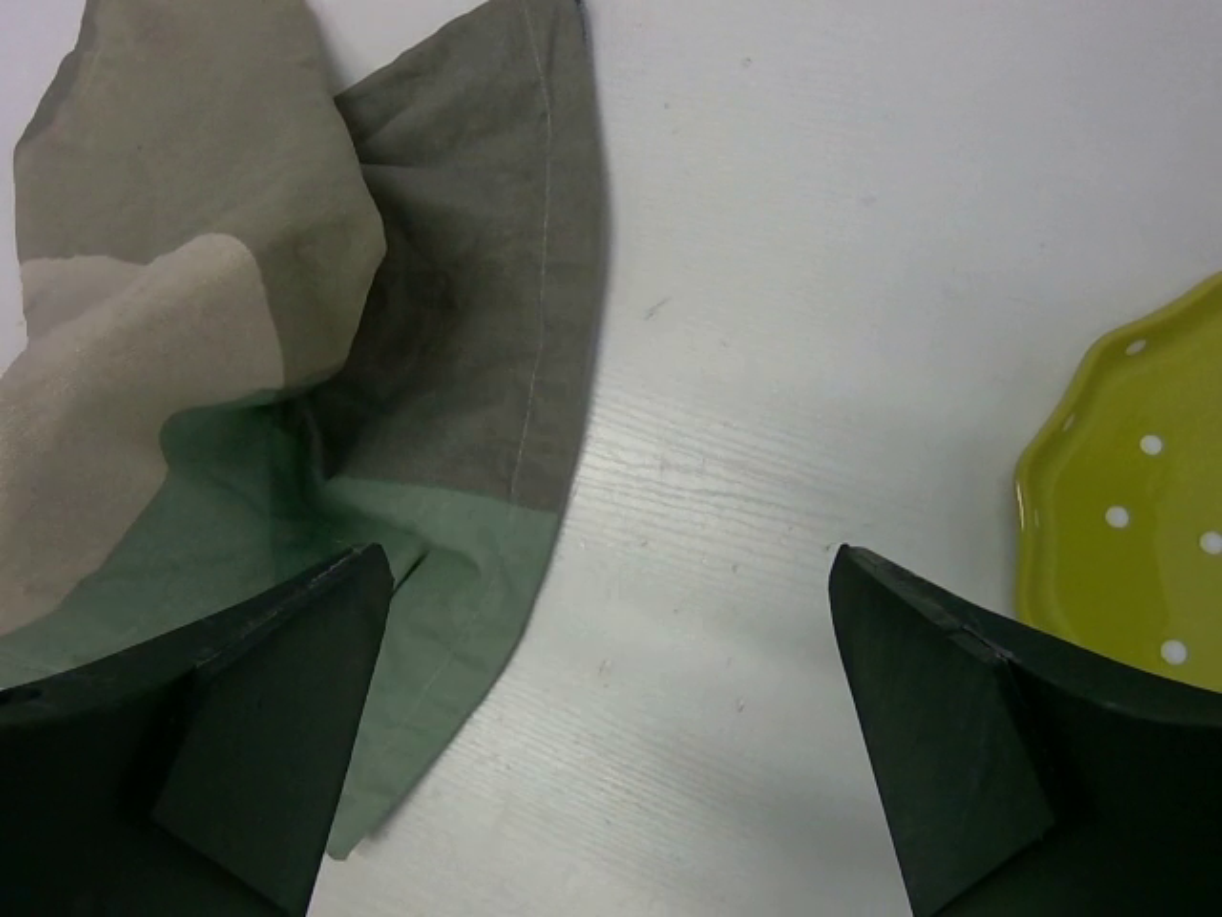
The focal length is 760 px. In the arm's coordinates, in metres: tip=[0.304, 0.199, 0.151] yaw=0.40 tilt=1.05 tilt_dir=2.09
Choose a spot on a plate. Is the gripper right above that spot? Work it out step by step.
Plate: pixel (1146, 516)
Spot straight below the gripper: (685, 579)
Offset right in the picture ≈ 0.160 m
Offset up in the picture ≈ 0.019 m
Picture right, in the arm's axes = (cos(yaw), sin(yaw)) = (cos(0.40), sin(0.40)) = (0.921, 0.389)
Picture up, in the arm's axes = (-sin(yaw), cos(yaw)) = (-0.389, 0.921)
Move = offset right × picture right + offset up × picture up = 0.160 × (0.921, 0.389) + 0.019 × (-0.389, 0.921) = (0.140, 0.080) m
Goal = tip + move = (0.304, 0.199) + (0.140, 0.080) = (0.444, 0.279) m
Length of the move = √(0.140² + 0.080²) = 0.161 m
Lined up (within 0.02 m)? 0.161 ≥ 0.02, so no
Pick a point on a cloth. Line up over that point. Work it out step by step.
Cloth: pixel (287, 383)
Spot straight below the gripper: (685, 579)
Offset right in the picture ≈ -0.123 m
Offset up in the picture ≈ 0.063 m
Picture right, in the arm's axes = (cos(yaw), sin(yaw)) = (cos(0.40), sin(0.40)) = (0.921, 0.389)
Picture up, in the arm's axes = (-sin(yaw), cos(yaw)) = (-0.389, 0.921)
Move = offset right × picture right + offset up × picture up = -0.123 × (0.921, 0.389) + 0.063 × (-0.389, 0.921) = (-0.138, 0.010) m
Goal = tip + move = (0.304, 0.199) + (-0.138, 0.010) = (0.166, 0.209) m
Length of the move = √((-0.138)² + 0.010²) = 0.138 m
Lined up before moving (within 0.02 m)? 0.138 ≥ 0.02, so no
